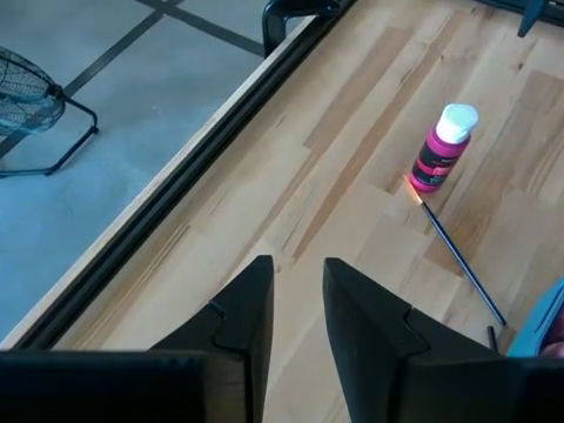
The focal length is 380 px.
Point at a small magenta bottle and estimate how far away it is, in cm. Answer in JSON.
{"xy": [449, 135], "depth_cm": 31.2}
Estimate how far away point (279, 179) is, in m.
0.41
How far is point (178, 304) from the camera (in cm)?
35.3
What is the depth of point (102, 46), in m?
1.85
